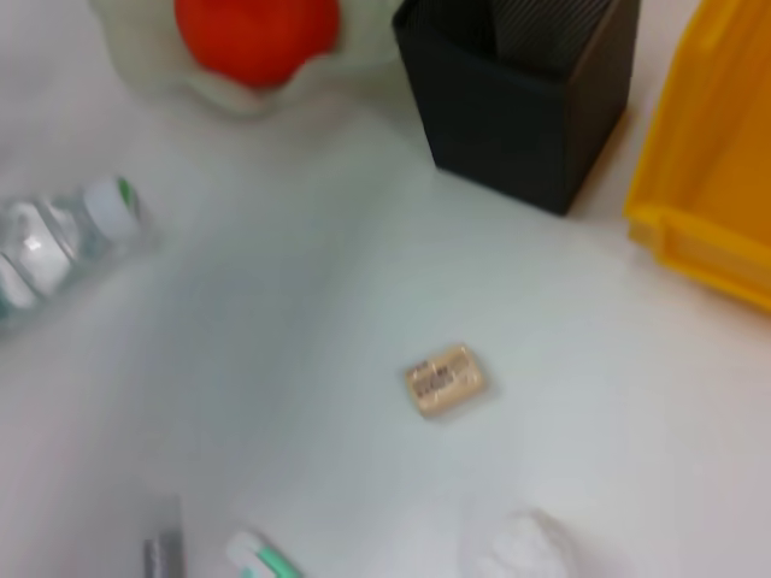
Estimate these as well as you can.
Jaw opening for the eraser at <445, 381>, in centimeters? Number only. 2.4
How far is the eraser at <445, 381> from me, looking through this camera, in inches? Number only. 12.5
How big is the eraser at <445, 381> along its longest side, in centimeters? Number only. 3.4
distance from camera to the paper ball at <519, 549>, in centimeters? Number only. 28.9
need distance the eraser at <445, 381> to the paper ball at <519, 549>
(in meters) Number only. 0.074
